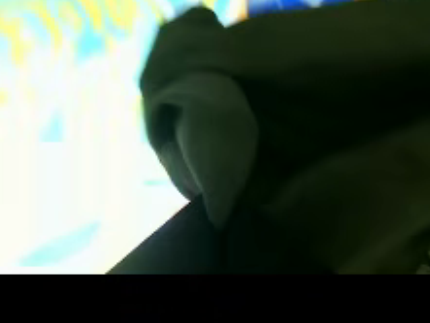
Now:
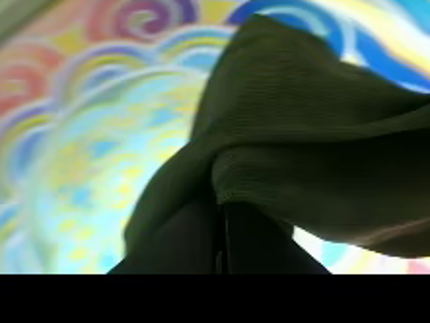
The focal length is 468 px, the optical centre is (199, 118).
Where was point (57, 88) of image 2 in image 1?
out of view
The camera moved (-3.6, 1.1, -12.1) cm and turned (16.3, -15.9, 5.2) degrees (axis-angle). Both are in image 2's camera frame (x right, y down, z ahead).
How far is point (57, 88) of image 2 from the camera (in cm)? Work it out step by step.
Match in image 1: out of view, so can't triangulate
Depth ≈ 70.0 cm
